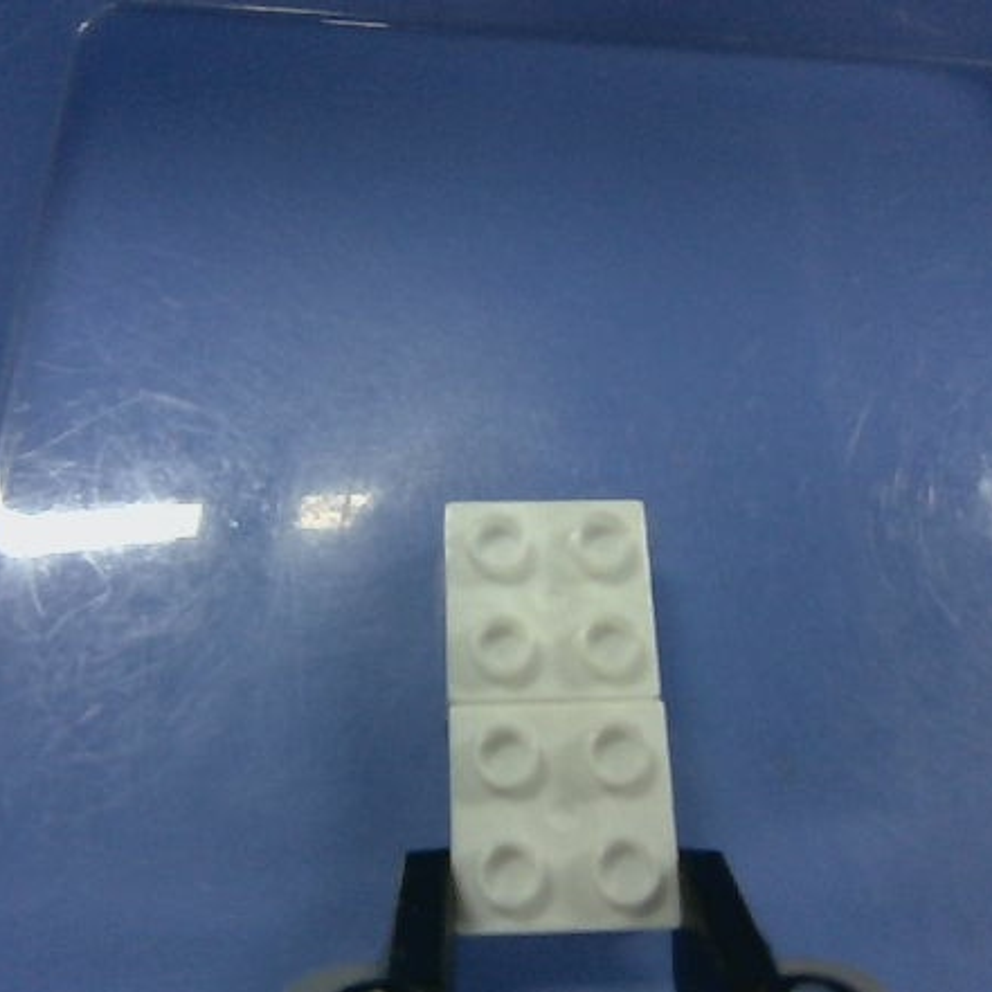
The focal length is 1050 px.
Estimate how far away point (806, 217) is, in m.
0.21
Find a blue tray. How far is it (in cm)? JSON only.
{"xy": [174, 298], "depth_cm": 19.6}
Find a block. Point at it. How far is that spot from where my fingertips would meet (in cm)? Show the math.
Where the fingertips would meet: at (562, 916), depth: about 16.0 cm
Block: at (563, 822), depth: about 14.5 cm
Forward = object depth - fingertip depth = 14.5 - 16.0 = -1.5 cm
Right of the fingertips: about -0.1 cm
Down from the fingertips: about -1.8 cm
Total distance = sqrt(forward^2 + right^2 + down^2) = sqrt((-1.5)^2 + (-0.1)^2 + (-1.8)^2) = 2.3 cm
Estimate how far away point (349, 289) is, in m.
0.20
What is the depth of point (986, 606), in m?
0.19
